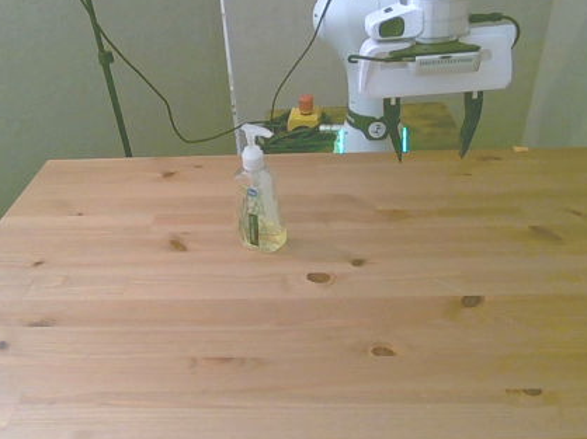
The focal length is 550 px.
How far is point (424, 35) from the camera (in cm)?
66.3
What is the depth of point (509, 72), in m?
0.703
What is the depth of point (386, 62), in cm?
70.4
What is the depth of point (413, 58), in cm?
70.1
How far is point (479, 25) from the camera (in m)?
0.692
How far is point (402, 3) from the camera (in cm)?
67.3
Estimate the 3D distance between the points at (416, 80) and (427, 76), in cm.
1.5
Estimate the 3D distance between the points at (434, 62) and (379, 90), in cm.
7.6
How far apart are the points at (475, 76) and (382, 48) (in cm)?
12.8
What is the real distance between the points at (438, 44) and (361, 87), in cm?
10.8
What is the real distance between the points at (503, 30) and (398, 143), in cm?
19.3
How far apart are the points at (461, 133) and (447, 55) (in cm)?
11.6
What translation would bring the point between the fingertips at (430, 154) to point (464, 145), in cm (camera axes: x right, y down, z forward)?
4.1, -1.2, -2.0
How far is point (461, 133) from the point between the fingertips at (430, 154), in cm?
5.0
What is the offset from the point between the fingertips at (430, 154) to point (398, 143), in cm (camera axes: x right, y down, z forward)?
-4.9, -1.4, -1.8
